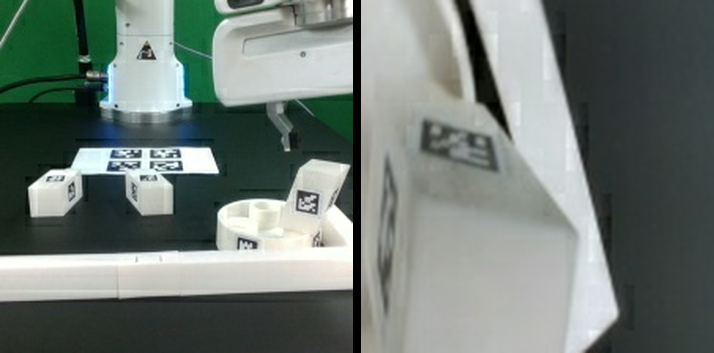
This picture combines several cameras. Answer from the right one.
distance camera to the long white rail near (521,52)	14.9 centimetres
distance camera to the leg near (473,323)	9.2 centimetres
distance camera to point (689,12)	19.0 centimetres
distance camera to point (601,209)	19.8 centimetres
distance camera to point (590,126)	19.0 centimetres
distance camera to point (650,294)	21.1 centimetres
